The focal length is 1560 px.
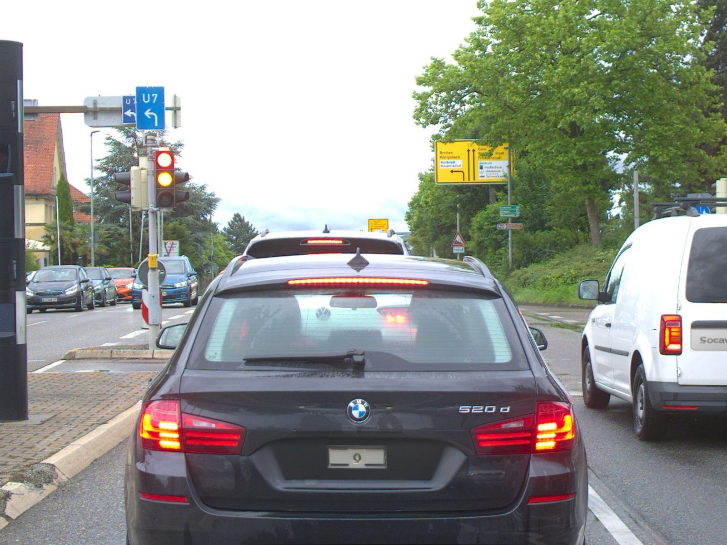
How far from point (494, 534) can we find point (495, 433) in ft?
1.15

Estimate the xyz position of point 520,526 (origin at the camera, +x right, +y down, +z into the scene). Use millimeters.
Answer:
(550, 885, 5466)

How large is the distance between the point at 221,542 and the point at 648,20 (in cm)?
4905

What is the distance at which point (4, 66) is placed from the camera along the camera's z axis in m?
12.3

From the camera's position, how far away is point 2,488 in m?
9.13

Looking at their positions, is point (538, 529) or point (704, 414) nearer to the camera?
point (538, 529)

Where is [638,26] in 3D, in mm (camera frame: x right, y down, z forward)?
(9011, -8038, 50929)

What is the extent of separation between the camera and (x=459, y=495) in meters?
5.39

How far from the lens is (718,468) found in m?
11.0

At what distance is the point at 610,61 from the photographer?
51724 mm

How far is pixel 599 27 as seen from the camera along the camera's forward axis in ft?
180

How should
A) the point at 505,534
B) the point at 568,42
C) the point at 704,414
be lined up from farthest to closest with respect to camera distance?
the point at 568,42, the point at 704,414, the point at 505,534

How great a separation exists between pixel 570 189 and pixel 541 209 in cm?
419

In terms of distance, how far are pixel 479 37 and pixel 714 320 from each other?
44.6 m

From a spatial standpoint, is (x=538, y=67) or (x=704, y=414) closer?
(x=704, y=414)

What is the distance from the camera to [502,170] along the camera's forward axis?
2766 inches

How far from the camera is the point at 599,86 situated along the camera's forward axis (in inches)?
2029

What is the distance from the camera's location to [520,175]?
70.3 m

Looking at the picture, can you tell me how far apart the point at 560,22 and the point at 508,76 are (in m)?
2.99

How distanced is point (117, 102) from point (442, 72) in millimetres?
17363

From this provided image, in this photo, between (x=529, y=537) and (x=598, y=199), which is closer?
(x=529, y=537)

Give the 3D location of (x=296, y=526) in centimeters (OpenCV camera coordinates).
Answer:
(-23, 88, 543)

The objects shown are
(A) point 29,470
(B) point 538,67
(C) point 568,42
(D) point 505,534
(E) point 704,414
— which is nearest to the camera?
(D) point 505,534
